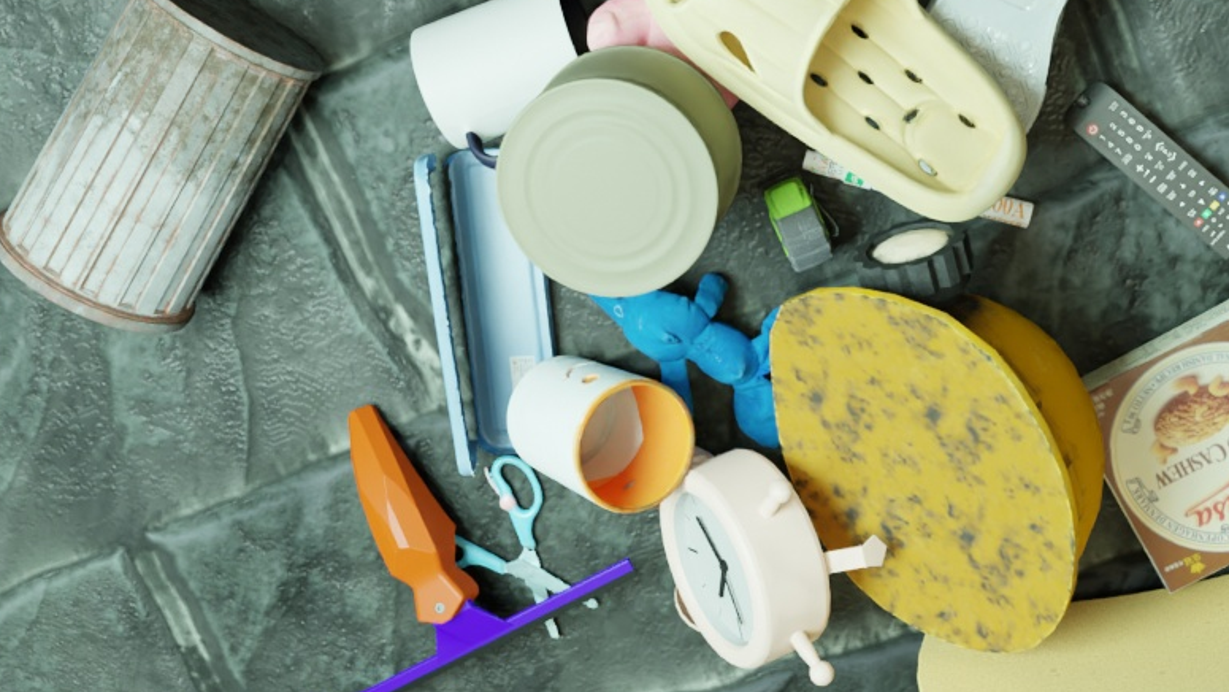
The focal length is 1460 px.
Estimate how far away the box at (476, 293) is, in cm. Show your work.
Opposite edges: (463, 149), (511, 452)
Physical size: about 19.7 cm
Size in the image = sqrt((511 - 463)^2 + (452 - 149)^2) = 307 px
Distance = focal length * physical size / size in the image = 1460 * 19.7 / 307 = 93.7 cm
